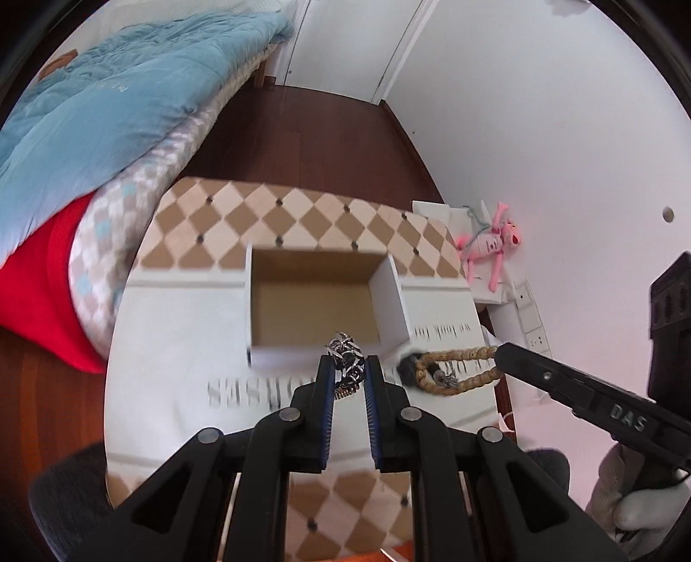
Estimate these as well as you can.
1. Tell me which of the surface at x=467, y=472 and the surface at x=167, y=422 sits nearer to the lens.
Should be the surface at x=467, y=472.
2. Does the surface at x=386, y=358 or the surface at x=159, y=365 sit farther from the camera?
Farther: the surface at x=386, y=358
3. Next: the surface at x=381, y=78 or the surface at x=441, y=166, which is closer to the camera?
The surface at x=441, y=166 is in front.
4. Could you estimate how far the surface at x=276, y=253 is from the camera?
I'd say 11.9 in.
